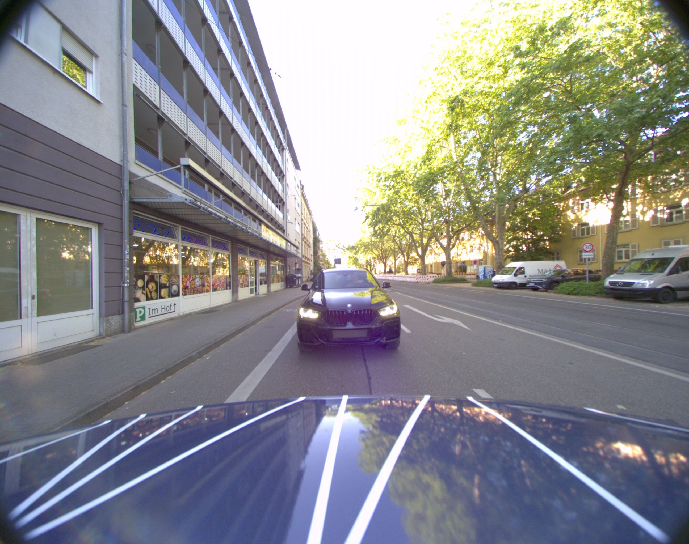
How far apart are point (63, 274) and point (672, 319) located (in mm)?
15699

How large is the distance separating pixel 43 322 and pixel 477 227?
45214 mm

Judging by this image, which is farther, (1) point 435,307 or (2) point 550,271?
(2) point 550,271

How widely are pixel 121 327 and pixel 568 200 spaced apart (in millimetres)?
40691

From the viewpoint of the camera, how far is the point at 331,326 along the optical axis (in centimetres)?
407

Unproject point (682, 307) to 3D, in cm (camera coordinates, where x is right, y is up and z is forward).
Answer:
(1428, -141, 1026)

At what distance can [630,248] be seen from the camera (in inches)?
899

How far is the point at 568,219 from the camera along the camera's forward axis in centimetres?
2899

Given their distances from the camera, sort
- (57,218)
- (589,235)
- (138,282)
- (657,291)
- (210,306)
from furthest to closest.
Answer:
(589,235) > (657,291) > (210,306) > (138,282) > (57,218)

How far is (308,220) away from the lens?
47284mm

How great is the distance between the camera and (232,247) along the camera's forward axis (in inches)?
466

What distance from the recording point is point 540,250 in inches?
1160

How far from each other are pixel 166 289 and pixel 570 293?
68.0 ft

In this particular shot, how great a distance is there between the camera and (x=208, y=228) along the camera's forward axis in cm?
970

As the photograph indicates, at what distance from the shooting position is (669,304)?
10.9 metres

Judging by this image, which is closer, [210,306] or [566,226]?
[210,306]

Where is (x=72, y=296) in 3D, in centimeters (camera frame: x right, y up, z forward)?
(-536, -43, 474)

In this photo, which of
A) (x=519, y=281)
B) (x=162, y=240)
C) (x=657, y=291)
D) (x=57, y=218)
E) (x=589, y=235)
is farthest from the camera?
(x=589, y=235)

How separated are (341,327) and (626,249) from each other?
33.6 metres

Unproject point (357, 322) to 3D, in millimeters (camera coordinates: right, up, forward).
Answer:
(217, -851, 4352)

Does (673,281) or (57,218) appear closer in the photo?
(57,218)

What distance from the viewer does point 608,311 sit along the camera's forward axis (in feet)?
30.0

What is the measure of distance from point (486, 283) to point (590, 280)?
7399mm
